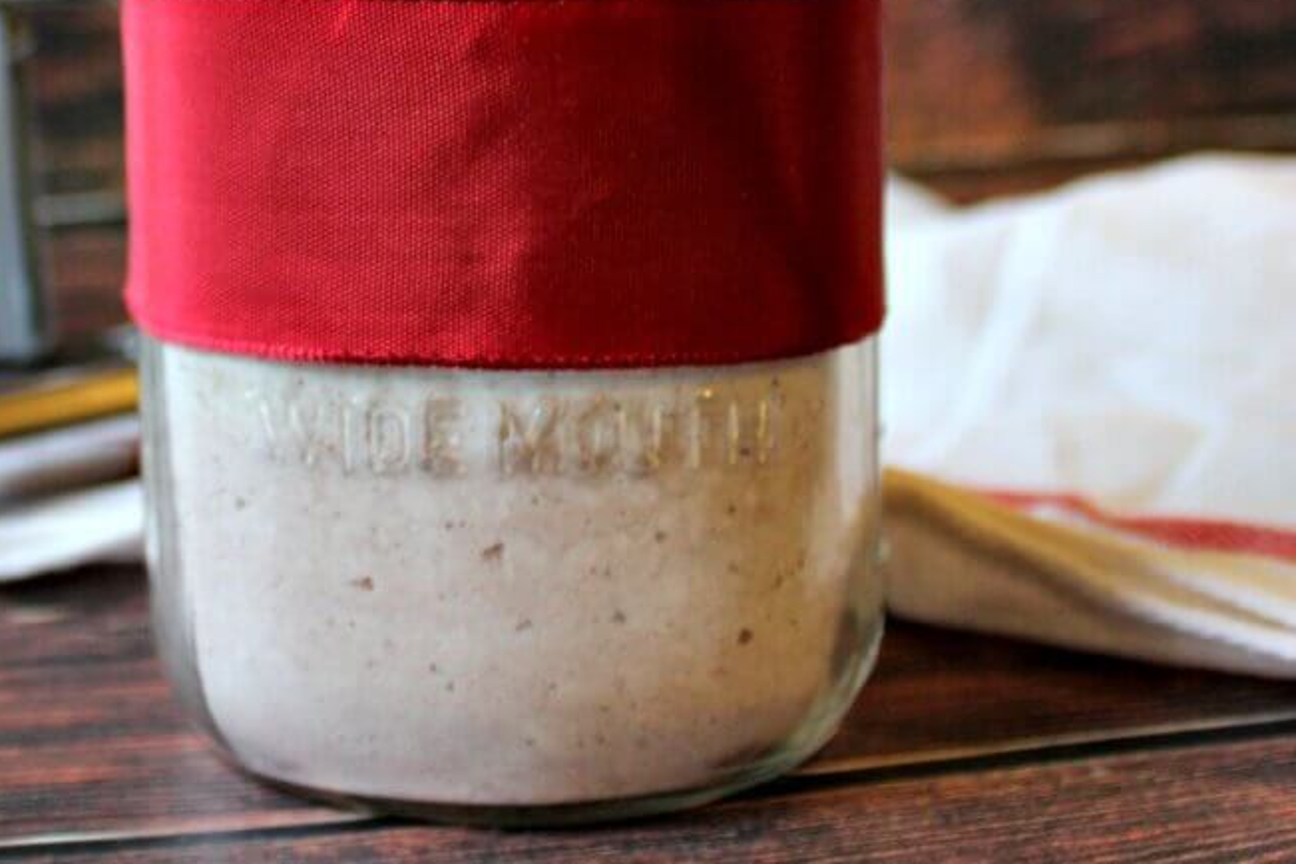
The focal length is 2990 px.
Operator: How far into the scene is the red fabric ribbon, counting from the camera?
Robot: 0.382 metres.
